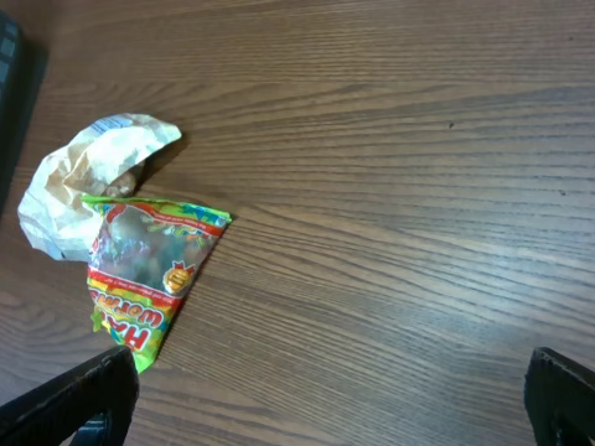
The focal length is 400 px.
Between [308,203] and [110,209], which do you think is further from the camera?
[110,209]

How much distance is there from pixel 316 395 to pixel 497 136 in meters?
0.238

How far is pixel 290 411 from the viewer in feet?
1.044

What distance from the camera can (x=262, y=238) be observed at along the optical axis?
0.363 metres

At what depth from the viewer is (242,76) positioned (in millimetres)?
414

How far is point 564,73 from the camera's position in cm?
26.8

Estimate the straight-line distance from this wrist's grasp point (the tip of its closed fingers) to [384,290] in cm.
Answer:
21.4

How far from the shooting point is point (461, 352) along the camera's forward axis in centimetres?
26.6

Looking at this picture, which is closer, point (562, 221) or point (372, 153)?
point (562, 221)

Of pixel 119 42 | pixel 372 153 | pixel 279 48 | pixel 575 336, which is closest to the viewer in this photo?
pixel 575 336

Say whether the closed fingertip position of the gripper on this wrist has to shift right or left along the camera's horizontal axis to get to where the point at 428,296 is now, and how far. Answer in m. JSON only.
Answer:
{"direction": "right", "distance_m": 0.087}

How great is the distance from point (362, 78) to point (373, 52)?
0.025 metres

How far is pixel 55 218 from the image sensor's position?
43.8 cm

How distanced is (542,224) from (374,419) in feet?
0.589

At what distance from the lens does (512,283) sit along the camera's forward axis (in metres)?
0.259

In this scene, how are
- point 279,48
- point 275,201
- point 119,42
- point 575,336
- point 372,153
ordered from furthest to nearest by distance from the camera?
point 119,42
point 279,48
point 275,201
point 372,153
point 575,336

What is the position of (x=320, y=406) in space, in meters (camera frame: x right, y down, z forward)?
(0.018, 0.141, 0.307)

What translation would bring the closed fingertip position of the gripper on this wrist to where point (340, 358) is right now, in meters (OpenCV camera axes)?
(0.026, 0.070, 0.212)

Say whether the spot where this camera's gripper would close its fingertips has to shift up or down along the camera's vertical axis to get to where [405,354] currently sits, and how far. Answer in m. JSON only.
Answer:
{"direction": "down", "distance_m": 0.061}

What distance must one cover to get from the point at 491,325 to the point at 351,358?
10.4 centimetres

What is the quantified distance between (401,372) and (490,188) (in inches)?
5.76

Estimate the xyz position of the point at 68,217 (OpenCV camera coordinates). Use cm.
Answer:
(-23.8, -0.6, 43.8)

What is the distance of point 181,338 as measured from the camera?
15.13 inches

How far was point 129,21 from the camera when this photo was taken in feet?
1.733

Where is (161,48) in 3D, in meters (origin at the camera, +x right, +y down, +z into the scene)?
(-0.159, -0.206, 0.486)

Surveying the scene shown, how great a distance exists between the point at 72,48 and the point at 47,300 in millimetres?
344
